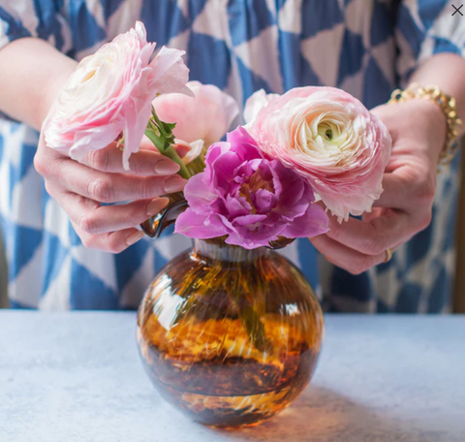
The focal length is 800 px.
### Before the grasp: does the amber glass vase at column 229, row 332 fit within a 10 inches grip aperture?
yes

### Is the amber glass vase at column 229, row 332 nearer to the camera than the gold bracelet at column 447, row 110, or the other way round? Use a full sentence.
Between the gold bracelet at column 447, row 110 and the amber glass vase at column 229, row 332, the one that comes first in depth is the amber glass vase.

### Does the gold bracelet at column 447, row 110 have a width larger than 1 inch?
yes

